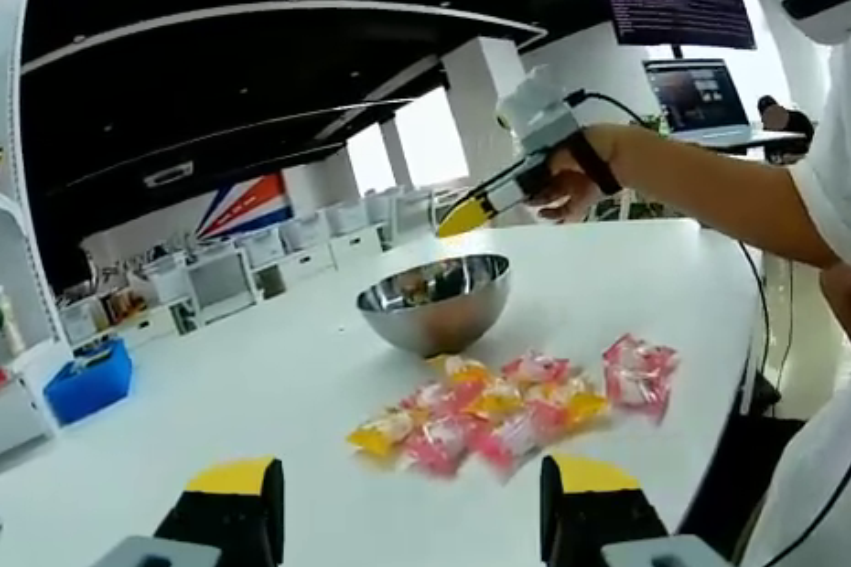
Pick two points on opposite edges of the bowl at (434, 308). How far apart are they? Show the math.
True size ≈ 16.1 cm
Edges: (368, 322), (508, 294)
Size in the image = √((508 - 368)² + (322 - 294)²) = 143 px
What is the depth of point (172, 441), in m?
0.407
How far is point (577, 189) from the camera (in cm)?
37.9
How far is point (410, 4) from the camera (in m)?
2.917
